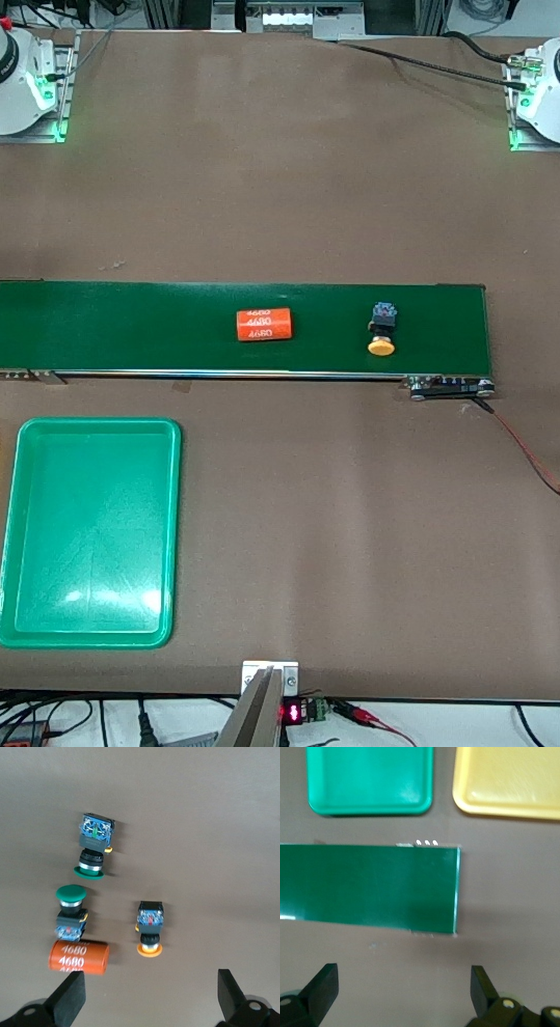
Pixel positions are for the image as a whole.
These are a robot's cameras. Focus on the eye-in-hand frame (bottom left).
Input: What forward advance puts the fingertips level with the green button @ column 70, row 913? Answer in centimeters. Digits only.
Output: 15.5
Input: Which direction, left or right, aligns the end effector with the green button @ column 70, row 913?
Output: left
